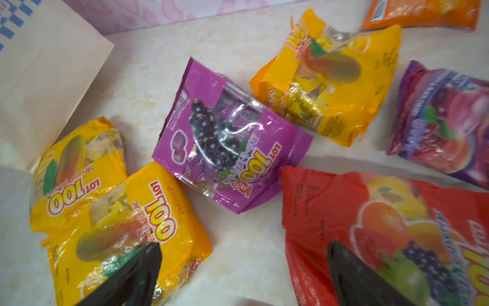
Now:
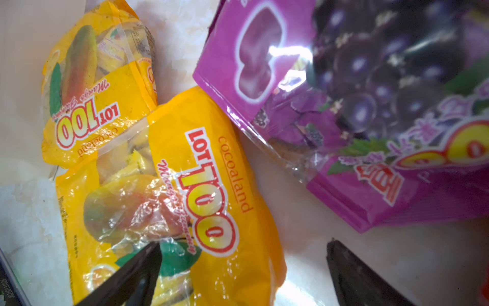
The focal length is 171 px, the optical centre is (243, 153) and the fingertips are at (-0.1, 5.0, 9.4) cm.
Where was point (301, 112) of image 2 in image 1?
[200, 165]
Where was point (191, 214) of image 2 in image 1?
[152, 226]
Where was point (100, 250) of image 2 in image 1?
[91, 268]
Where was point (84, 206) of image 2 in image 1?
[77, 245]
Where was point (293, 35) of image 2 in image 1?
[189, 139]
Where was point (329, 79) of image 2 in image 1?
[205, 151]
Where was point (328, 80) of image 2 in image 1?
[204, 152]
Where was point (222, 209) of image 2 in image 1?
[169, 215]
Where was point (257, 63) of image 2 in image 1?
[179, 148]
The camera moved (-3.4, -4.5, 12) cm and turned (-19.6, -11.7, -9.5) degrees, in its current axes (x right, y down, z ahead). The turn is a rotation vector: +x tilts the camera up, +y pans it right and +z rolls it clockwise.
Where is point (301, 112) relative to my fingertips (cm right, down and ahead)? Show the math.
Match in image 1: (200, 165)
Lens distortion: small
Corrected for the turn = (200, 165) rotated by (19.6, 11.7, 9.5) degrees = (239, 101)
Disparity in x = 239 - 301 = -62 px
Pixels from centre = 239 - 243 = -4 px
Depth = (focal length * move right - pixels from centre * move ahead) / disparity = (171 * (-3.4) - (-4) * 12) / (-62) = (-581.4 - (-48)) / (-62) = -533.4 / (-62) = 8.6 cm
Right of the camera: about 2.9 cm
Down from the camera: about -1.9 cm
From the fingertips = (right, down, depth) - fingertips = (2.9, -1.9, 8.6) - (-0.1, 5.0, 9.4) = (3.0, -6.9, -0.8) cm
Would the fingertips close on that exact spot? no
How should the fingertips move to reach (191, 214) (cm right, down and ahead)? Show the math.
Match in image 1: (152, 226)
Lens distortion: small, but non-square pixels can throw off triangulation
Depth: about 10.2 cm
Right of the camera: about -3.1 cm
Down from the camera: about 3.4 cm
From the fingertips = (right, down, depth) - fingertips = (-3.1, 3.4, 10.2) - (-0.1, 5.0, 9.4) = (-3.0, -1.6, 0.8) cm
Would the fingertips close on that exact spot? maybe
